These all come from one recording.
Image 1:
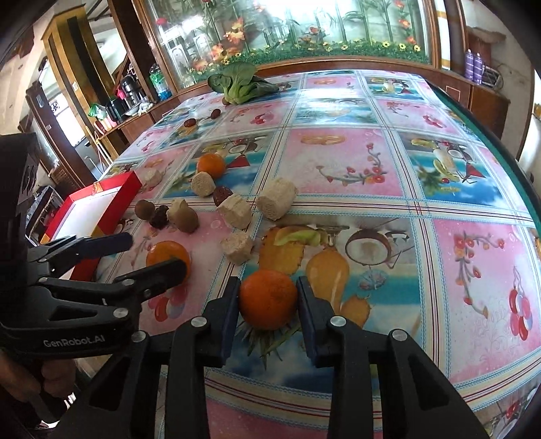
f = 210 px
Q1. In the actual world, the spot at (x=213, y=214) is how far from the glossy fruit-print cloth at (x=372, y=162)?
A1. Roughly 16.7cm in a straight line.

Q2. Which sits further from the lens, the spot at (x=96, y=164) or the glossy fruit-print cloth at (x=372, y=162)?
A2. The farther one is the spot at (x=96, y=164).

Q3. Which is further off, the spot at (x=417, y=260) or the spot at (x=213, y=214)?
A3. I think the spot at (x=213, y=214).

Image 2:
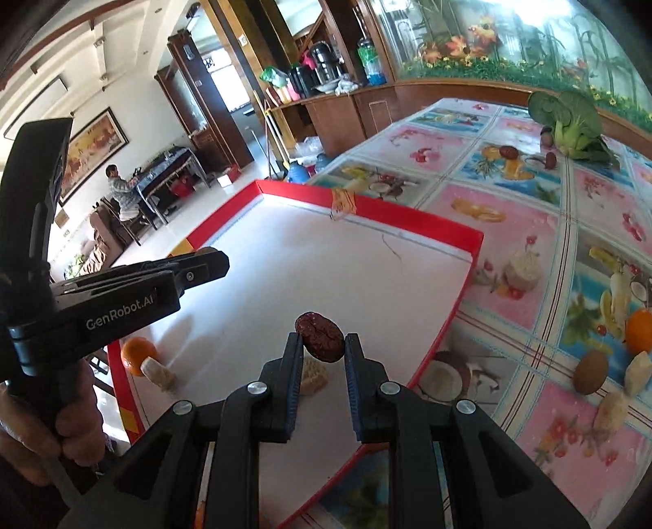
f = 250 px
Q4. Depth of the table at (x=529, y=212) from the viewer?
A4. The depth is 16.5cm.

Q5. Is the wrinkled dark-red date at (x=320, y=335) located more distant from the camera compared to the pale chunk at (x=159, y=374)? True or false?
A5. False.

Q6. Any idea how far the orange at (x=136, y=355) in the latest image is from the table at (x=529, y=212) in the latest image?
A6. It's about 36.2cm.

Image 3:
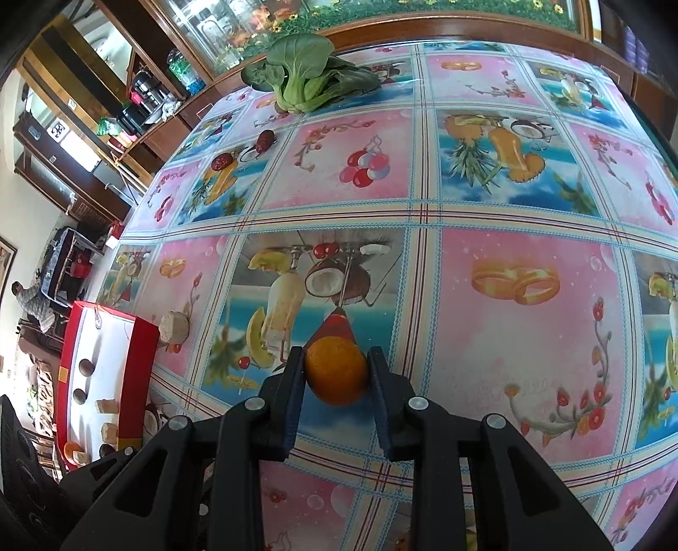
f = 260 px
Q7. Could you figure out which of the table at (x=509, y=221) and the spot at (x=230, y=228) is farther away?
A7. Looks like the spot at (x=230, y=228).

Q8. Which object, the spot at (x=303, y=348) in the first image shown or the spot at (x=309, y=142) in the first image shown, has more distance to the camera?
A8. The spot at (x=309, y=142) in the first image shown, it's more distant.

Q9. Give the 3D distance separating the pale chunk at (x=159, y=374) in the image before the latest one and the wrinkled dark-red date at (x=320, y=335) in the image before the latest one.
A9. About 12.9cm, straight-line.

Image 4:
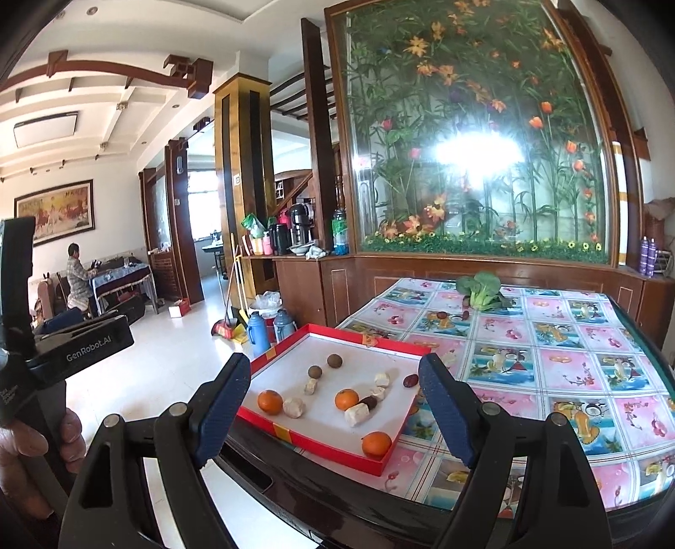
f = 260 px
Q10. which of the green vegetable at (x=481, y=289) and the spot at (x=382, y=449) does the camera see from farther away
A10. That's the green vegetable at (x=481, y=289).

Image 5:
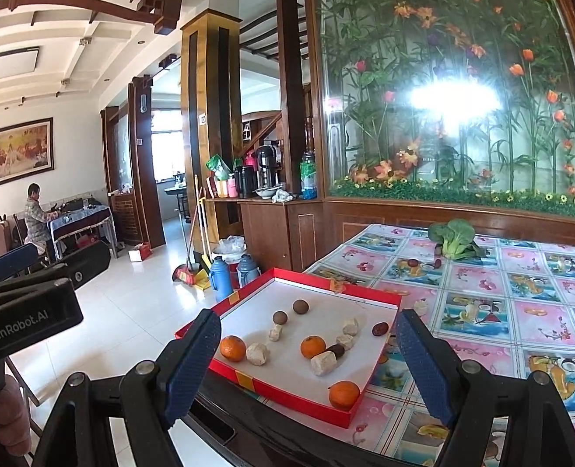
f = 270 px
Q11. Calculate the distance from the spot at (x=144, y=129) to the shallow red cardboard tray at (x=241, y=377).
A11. Close to 388.7cm.

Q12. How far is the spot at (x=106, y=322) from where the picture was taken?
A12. About 169.8cm from the camera.

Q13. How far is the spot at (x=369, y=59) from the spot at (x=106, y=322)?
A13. My estimate is 264.4cm.

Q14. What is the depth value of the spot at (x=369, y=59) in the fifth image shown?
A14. Close to 137.8cm.

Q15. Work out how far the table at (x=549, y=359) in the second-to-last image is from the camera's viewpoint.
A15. It's about 35.0cm away.

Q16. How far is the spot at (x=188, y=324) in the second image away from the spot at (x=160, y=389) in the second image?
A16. 6.5cm

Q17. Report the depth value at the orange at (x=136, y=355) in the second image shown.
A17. It's roughly 15.6cm from the lens.

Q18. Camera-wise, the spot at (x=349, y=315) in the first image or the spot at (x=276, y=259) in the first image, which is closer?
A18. The spot at (x=349, y=315) in the first image, I think.

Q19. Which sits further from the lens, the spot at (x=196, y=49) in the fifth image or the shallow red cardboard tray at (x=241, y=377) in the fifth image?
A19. The spot at (x=196, y=49) in the fifth image is further away.

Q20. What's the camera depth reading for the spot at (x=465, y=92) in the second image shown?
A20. About 78.9cm from the camera.

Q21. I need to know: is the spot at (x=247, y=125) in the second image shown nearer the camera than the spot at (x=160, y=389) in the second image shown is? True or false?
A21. False.

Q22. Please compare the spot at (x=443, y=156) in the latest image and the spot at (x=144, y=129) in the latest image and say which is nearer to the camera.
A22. The spot at (x=443, y=156) in the latest image is closer.

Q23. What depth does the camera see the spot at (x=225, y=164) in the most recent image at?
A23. 208.8cm.

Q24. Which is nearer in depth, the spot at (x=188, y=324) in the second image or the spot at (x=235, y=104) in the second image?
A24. Should be the spot at (x=188, y=324) in the second image.

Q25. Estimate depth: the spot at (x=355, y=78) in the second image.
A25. Maybe 112.4cm.

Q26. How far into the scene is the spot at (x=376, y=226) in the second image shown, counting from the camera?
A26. I'd say 20.4cm.

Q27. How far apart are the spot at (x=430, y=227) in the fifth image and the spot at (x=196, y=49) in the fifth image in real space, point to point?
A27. About 247.4cm, straight-line.

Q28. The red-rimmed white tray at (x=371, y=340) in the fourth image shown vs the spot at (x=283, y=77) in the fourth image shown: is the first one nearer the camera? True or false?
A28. True.

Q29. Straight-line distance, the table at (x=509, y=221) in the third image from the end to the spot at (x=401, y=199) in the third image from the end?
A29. That's roughly 7.1cm.

